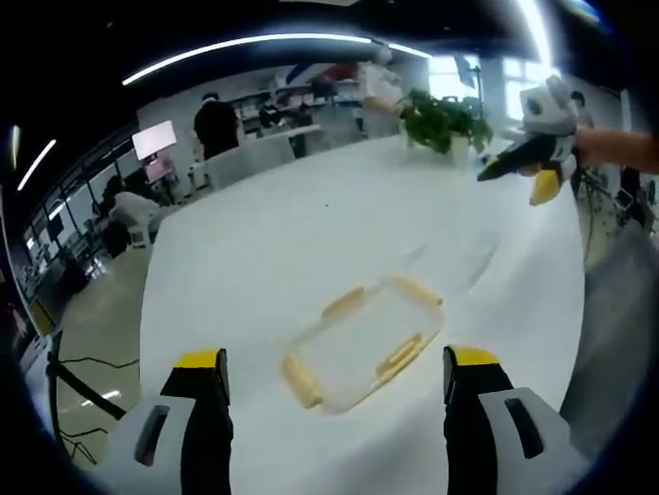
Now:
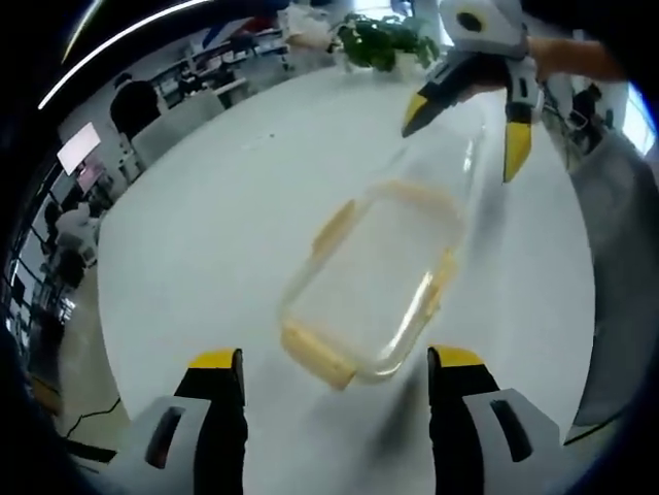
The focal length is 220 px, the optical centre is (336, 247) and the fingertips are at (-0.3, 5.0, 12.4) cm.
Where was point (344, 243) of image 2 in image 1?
[346, 316]
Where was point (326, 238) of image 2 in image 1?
[332, 310]
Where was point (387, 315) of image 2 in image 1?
[357, 370]
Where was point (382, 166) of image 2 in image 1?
[401, 257]
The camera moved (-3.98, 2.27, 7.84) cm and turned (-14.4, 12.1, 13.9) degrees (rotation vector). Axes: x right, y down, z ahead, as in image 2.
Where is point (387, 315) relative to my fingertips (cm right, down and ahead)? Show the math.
In image 1: (357, 370)
Lens distortion: too large to triangulate
Depth by eye ≈ 15.9 cm
Right of the camera ≈ 3.9 cm
Down from the camera ≈ 5.2 cm
From the fingertips = (right, down, depth) - fingertips = (3.9, 5.2, 15.9) - (-0.3, 5.0, 12.4) = (4.2, 0.2, 3.5) cm
Between the fingers? no
